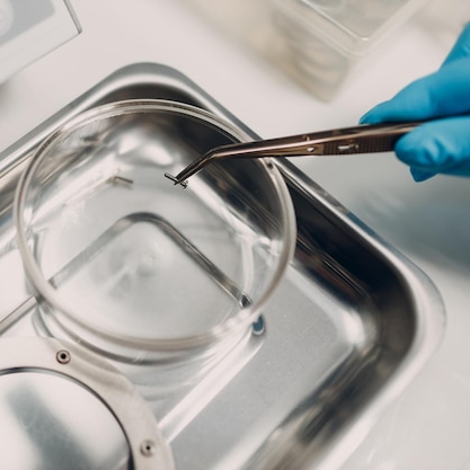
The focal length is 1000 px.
Prompt: Hey, which is nearer the camera, the stainless steel forceps or the glass petri dish?
Response: the stainless steel forceps

Prompt: Would you say the spot at pixel (381, 228) lies more than 86 cm from where the camera is?
Response: no

Prompt: Along the viewing direction, how far away is the spot at pixel (196, 122)?
Response: 37.6 cm

